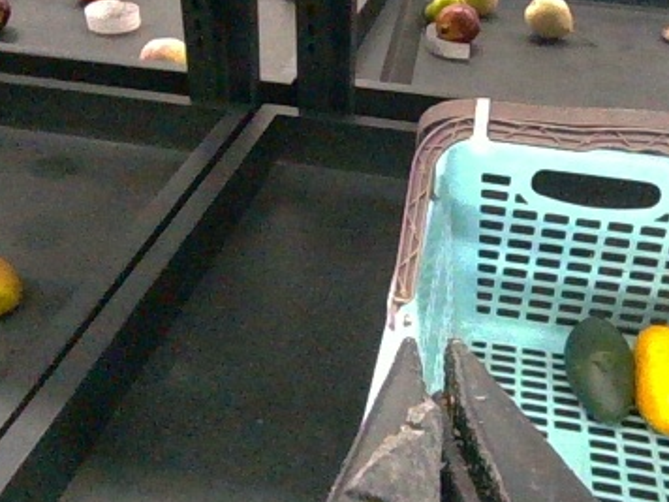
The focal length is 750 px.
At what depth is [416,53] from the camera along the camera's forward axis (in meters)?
1.305

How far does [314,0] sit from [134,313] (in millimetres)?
452

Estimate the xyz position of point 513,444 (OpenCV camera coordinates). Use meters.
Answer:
(0.019, 0.020, 0.079)

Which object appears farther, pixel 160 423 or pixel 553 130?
pixel 160 423

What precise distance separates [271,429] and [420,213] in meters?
0.264

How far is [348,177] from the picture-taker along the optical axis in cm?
95.8

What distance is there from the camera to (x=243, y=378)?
67.2 centimetres

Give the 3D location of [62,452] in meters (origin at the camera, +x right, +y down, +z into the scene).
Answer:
(-0.202, 0.149, 0.575)

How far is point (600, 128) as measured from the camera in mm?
425

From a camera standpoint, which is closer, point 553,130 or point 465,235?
point 553,130

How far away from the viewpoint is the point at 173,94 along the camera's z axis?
3.465 feet

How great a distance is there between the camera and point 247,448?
0.614 m

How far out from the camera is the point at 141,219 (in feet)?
2.558

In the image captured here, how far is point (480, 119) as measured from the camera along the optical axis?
0.432m

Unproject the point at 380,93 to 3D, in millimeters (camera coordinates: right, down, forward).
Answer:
(63, -214, 1003)

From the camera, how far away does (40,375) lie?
1.959 ft

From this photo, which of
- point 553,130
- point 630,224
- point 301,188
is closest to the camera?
point 553,130

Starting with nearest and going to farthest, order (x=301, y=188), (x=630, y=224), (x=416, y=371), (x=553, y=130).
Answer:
1. (x=416, y=371)
2. (x=553, y=130)
3. (x=630, y=224)
4. (x=301, y=188)

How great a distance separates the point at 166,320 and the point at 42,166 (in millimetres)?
387

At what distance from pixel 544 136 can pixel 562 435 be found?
28.6cm

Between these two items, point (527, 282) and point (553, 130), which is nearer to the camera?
point (553, 130)

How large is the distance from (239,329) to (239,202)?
0.200 metres

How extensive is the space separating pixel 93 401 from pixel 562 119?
418 millimetres
